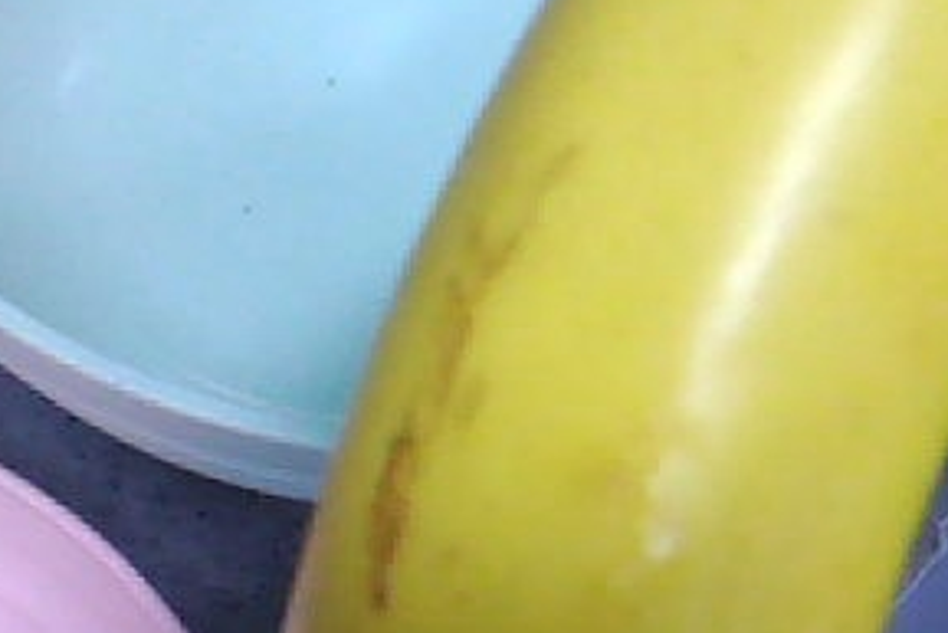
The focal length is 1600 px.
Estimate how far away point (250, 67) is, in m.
0.317
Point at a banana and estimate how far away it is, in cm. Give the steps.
Position in the image: (762, 175)
Edges: (354, 410), (893, 587)
Size in pixels = sqrt((893 - 354)**2 + (587 - 410)**2) = 567 px
True size ~ 3.7 cm
Distance = focal length * true size / size in pixels = 1600 * 3.7 / 567 = 10.4 cm
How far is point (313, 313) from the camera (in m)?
0.300
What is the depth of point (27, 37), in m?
0.295
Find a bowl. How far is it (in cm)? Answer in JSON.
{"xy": [136, 37], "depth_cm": 31.0}
